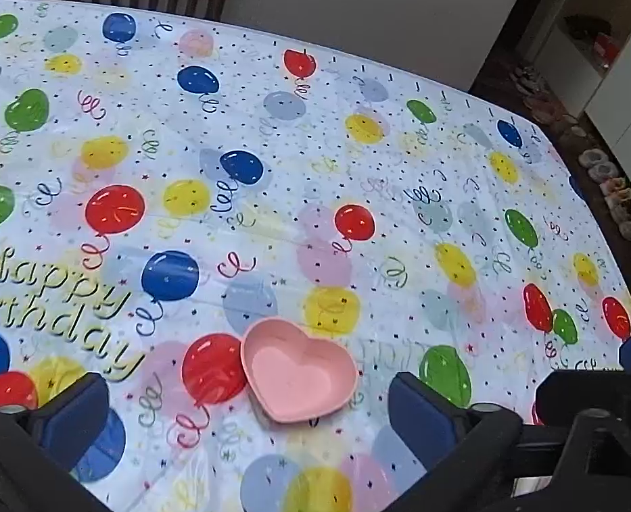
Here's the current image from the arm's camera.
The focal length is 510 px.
- measured depth of the spot at 95,31: 48.0 centimetres.
- distance camera to the balloon tablecloth at 187,134: 42.3 centimetres.
- proximity winner the spot at 469,174 vs the pink heart-shaped dish at 299,380: The pink heart-shaped dish at 299,380.
